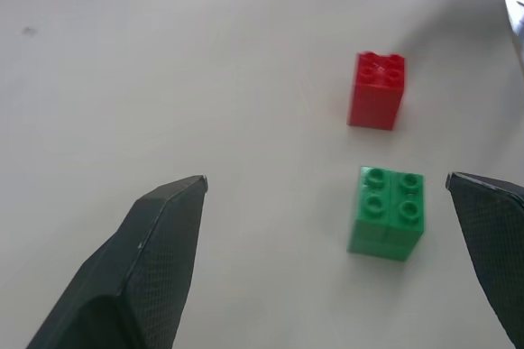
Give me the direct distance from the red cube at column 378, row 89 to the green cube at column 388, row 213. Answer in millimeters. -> 87
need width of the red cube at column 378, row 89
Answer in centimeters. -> 3.1
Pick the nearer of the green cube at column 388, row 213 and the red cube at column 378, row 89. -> green cube
